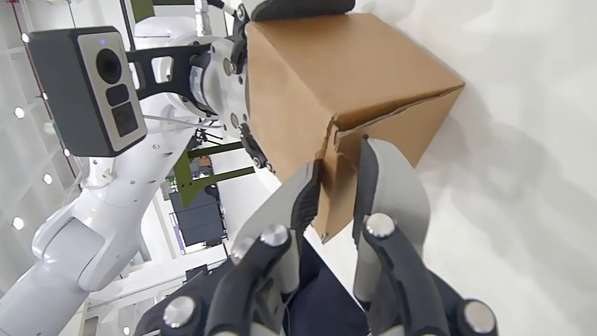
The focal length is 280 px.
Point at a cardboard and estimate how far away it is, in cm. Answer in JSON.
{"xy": [327, 82], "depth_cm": 11.8}
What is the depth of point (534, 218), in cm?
12.3
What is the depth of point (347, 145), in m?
0.114
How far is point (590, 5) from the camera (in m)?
0.086
